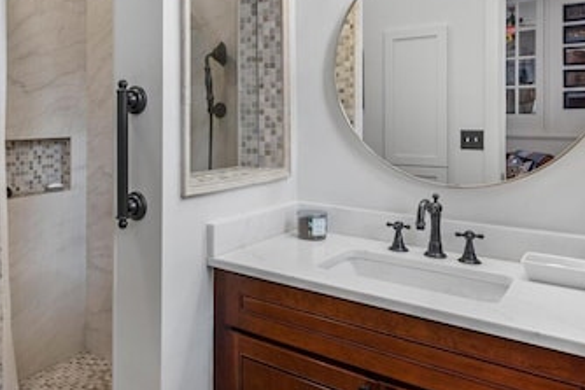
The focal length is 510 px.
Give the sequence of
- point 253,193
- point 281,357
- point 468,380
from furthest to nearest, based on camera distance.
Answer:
point 253,193 → point 281,357 → point 468,380

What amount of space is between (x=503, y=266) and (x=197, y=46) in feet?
3.75

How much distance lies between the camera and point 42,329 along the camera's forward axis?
2.49 meters

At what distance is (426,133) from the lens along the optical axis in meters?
1.85

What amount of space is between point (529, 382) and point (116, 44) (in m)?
1.35

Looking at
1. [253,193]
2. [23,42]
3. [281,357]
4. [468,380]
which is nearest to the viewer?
[468,380]

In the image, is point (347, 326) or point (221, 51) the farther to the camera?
point (221, 51)

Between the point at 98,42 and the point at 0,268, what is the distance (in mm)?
1235

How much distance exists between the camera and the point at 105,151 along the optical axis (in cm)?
251

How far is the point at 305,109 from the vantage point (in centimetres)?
206

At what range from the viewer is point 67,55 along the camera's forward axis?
2440 mm

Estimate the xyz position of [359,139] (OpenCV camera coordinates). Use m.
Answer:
(0.23, -0.21, 1.95)

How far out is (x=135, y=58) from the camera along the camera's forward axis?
57.0 inches

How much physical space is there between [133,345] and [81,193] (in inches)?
52.3

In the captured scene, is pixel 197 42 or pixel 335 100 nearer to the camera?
pixel 197 42

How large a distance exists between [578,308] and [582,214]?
1.37ft

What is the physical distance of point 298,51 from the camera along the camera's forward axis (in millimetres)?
2021

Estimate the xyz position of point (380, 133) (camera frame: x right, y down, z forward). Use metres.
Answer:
(0.30, -0.23, 1.92)

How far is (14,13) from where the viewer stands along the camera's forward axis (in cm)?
215

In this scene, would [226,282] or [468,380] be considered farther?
[226,282]

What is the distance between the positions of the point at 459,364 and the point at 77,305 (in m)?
2.05

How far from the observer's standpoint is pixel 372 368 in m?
1.42

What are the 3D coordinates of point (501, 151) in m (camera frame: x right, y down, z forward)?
(0.63, -0.15, 1.75)
